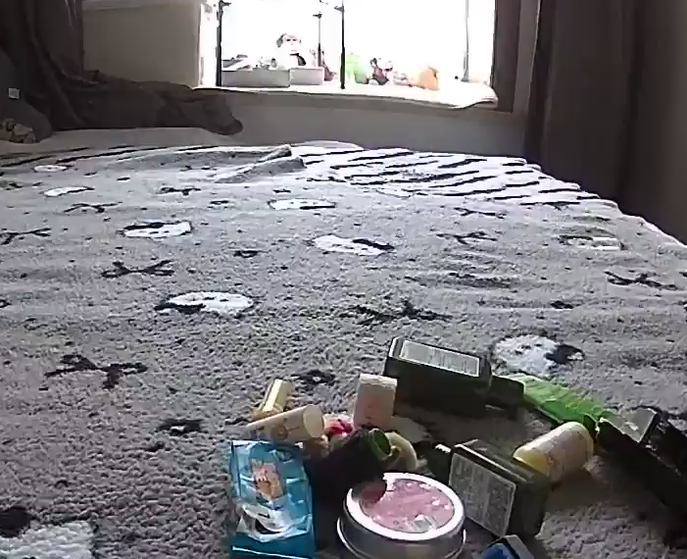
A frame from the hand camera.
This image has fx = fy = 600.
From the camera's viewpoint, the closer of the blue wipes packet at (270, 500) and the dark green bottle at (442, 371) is the blue wipes packet.
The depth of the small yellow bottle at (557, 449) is 14.1 in.
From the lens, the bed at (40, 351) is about 18.6 in away.
